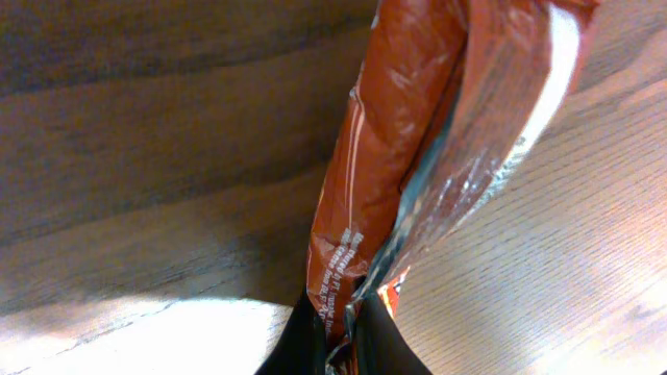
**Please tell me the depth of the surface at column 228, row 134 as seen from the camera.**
About 7 cm from the camera.

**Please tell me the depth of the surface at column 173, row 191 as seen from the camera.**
About 7 cm from the camera.

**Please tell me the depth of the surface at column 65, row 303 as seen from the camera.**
About 7 cm from the camera.

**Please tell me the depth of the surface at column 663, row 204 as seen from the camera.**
About 17 cm from the camera.

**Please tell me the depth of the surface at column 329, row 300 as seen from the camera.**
About 7 cm from the camera.

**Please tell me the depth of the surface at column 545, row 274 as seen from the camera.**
About 16 cm from the camera.

